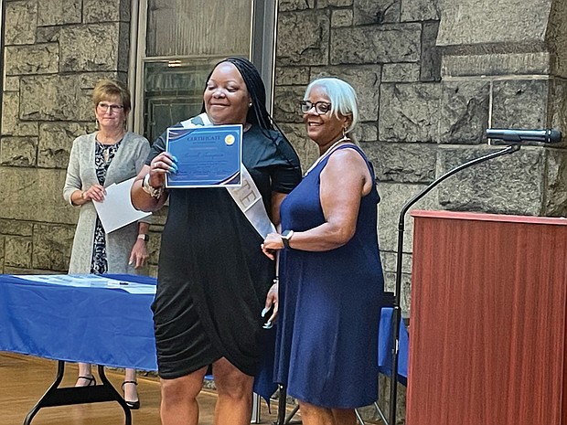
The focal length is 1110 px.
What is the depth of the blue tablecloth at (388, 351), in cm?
359.8
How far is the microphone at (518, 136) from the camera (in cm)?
293.2
